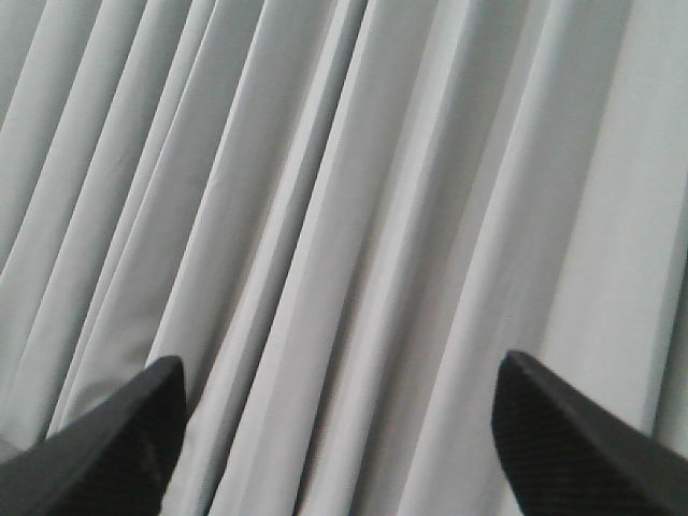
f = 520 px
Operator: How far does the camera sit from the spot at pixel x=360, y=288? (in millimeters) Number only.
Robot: 701
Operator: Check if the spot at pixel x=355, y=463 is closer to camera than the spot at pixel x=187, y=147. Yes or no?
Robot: yes
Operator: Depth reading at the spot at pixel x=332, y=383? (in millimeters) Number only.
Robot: 697
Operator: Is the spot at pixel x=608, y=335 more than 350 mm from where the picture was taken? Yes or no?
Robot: yes
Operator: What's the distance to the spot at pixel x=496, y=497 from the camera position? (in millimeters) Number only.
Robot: 611
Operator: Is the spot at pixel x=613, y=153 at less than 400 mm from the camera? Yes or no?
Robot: no
